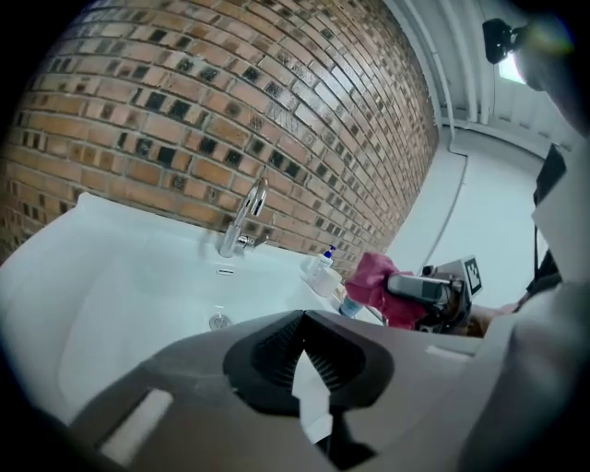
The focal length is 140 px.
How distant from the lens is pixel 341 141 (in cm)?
47.5

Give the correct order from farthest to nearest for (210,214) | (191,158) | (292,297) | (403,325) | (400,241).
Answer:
(400,241) → (292,297) → (210,214) → (191,158) → (403,325)

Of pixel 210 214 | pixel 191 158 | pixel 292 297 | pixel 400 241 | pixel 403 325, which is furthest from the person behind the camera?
pixel 400 241

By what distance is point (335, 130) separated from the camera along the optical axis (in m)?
0.44

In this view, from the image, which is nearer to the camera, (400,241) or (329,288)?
(329,288)

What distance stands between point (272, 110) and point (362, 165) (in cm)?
46.3

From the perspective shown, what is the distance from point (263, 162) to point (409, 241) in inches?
51.57

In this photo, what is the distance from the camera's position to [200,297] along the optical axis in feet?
1.00

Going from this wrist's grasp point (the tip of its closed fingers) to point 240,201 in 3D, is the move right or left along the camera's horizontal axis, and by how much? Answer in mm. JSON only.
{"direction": "left", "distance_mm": 194}

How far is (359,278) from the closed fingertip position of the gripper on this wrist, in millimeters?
98

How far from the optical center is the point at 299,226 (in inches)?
22.95

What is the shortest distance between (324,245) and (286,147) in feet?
1.62

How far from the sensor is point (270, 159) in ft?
1.32

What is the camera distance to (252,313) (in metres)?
0.38

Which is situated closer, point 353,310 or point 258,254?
point 353,310

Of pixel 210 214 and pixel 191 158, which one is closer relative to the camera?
pixel 191 158

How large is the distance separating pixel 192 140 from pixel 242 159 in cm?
15.3

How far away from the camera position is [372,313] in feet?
1.72

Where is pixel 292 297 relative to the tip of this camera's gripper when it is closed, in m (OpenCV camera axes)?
(-0.026, 0.157, 0.366)

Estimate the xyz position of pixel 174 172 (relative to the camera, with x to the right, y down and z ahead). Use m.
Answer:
(-0.337, -0.181, 0.287)

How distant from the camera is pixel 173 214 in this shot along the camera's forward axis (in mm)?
335

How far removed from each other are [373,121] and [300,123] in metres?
0.40

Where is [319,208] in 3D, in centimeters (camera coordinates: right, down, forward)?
(9.4, -12.9, 58.8)

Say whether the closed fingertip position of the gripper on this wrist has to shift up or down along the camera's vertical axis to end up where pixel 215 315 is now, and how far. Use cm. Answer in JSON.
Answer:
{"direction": "down", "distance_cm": 16.1}

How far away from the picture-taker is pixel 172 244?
31.5cm

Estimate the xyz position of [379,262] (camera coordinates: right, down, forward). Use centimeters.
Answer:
(10.9, 3.1, 16.9)

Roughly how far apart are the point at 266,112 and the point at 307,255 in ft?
1.98
